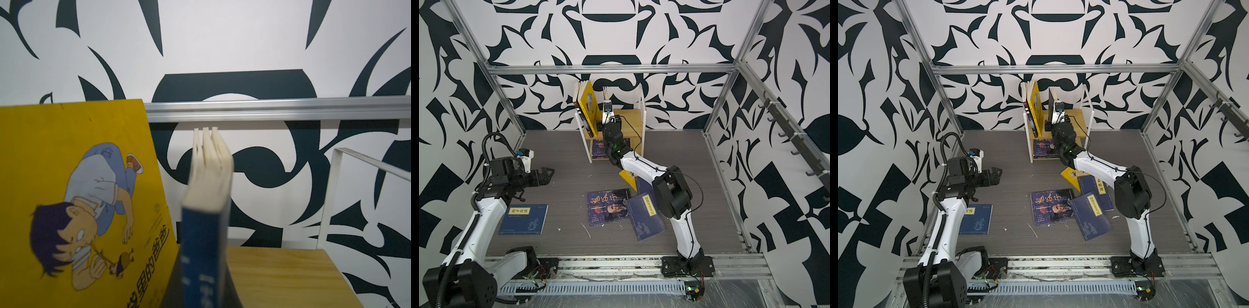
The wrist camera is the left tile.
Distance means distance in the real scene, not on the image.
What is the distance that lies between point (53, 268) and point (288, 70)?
1.112 ft

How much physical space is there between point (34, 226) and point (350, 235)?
47.5 cm

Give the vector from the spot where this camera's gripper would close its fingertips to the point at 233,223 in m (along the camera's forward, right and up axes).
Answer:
(0.277, 0.058, -0.089)

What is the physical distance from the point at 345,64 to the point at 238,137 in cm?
19.5

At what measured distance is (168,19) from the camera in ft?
0.920

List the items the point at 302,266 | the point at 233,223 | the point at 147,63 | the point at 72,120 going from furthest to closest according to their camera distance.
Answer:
the point at 233,223 → the point at 147,63 → the point at 302,266 → the point at 72,120

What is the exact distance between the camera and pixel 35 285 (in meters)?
0.081

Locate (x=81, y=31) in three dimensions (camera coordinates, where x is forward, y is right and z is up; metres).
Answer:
(0.302, -0.212, 0.198)

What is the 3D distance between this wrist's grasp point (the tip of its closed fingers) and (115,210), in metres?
0.077

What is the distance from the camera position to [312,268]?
229 mm

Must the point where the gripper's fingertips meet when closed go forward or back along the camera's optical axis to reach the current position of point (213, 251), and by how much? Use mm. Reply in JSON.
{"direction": "back", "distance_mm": 19}

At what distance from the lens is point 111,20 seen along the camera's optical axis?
29.1cm

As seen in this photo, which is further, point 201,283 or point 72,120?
point 72,120

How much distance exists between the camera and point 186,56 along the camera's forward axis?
292 mm

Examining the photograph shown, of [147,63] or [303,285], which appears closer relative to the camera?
[303,285]

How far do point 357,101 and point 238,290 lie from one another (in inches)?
11.52

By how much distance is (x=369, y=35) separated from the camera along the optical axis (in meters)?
0.254

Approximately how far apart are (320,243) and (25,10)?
604mm

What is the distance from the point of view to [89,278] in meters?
0.104

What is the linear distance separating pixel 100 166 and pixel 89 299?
75 mm

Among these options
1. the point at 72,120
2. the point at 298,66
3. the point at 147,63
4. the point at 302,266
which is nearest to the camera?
the point at 72,120

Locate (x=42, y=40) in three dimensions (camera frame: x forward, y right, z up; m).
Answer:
(0.314, -0.289, 0.190)

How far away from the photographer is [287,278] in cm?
21.8

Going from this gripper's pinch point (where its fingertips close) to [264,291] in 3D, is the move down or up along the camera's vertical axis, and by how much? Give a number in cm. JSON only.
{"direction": "down", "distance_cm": 10.3}

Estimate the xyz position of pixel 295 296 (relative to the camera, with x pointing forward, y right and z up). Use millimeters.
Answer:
(199, 106, -156)

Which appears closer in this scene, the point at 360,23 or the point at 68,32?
the point at 360,23

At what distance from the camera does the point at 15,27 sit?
1.026ft
